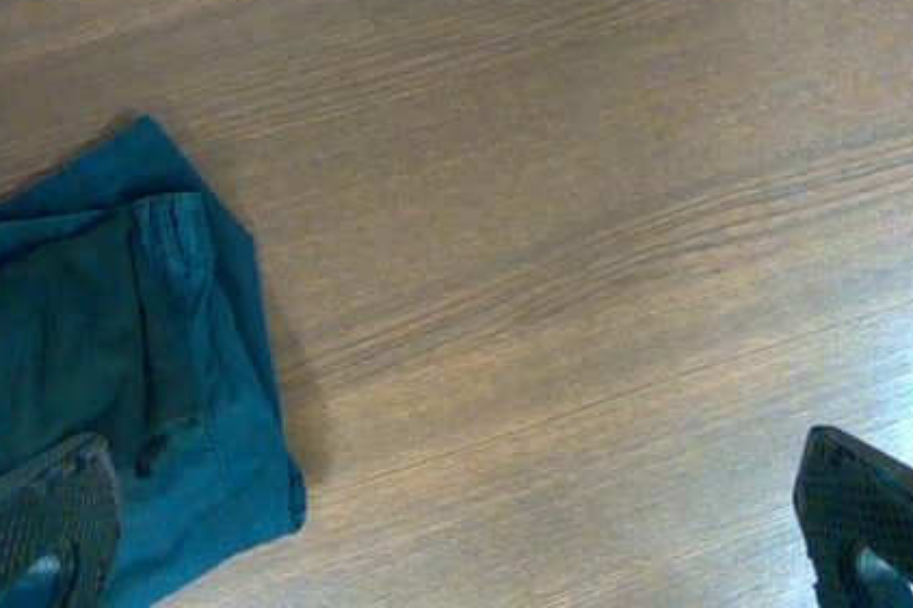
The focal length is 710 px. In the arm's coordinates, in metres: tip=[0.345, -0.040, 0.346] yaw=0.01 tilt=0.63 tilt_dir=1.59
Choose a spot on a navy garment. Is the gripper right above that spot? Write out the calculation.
Navy garment: at (228, 479)
Going straight down, the gripper lands at: (463, 372)
Error right in the image: about -0.134 m
Error up in the image: about -0.060 m
Image right, in the arm's axes = (cos(yaw), sin(yaw)) = (cos(0.01), sin(0.01)) = (1.000, 0.010)
Image up, in the arm's axes = (-sin(yaw), cos(yaw)) = (-0.010, 1.000)
Move = error right * image right + error up * image up = -0.134 * (1.000, 0.010) + (-0.060) * (-0.010, 1.000) = (-0.133, -0.061) m
Target = tip + move = (0.345, -0.040) + (-0.133, -0.061) = (0.212, -0.101) m
Length of the move = sqrt((-0.133)^2 + (-0.061)^2) = 0.146 m
Lined up (within 0.02 m)? 0.146 >= 0.02, so no
